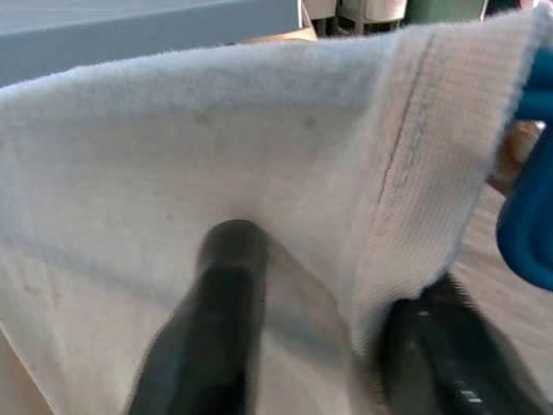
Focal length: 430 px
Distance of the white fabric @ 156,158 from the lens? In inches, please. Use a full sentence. The distance between the lens and the white fabric @ 156,158 is 3.5 in.
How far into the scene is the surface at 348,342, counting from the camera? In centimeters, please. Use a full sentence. From the viewpoint of this photo, the surface at 348,342 is 8.0 cm away.
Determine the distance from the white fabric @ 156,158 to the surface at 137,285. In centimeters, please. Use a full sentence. The distance of the white fabric @ 156,158 from the surface at 137,285 is about 4.7 cm.
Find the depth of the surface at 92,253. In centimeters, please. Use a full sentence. The distance between the lens and the surface at 92,253 is 11.9 cm.
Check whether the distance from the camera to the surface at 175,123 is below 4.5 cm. No.
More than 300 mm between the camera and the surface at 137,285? No.
